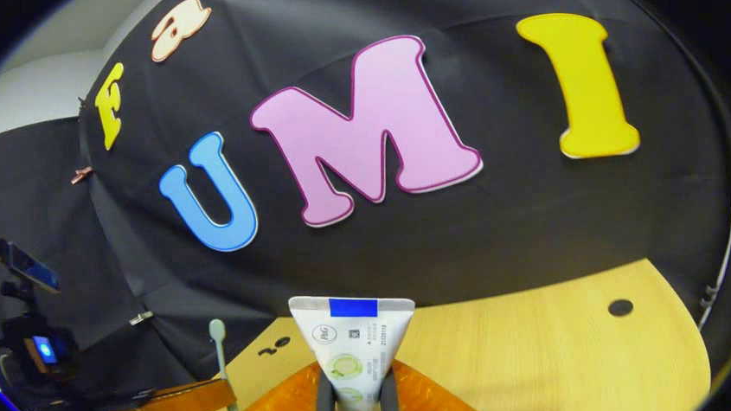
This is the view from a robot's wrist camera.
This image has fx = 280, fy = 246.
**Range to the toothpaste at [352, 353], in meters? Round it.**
0.10 meters

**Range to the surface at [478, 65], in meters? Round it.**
0.34 meters

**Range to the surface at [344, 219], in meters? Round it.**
0.52 meters

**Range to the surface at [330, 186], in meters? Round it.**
0.50 meters

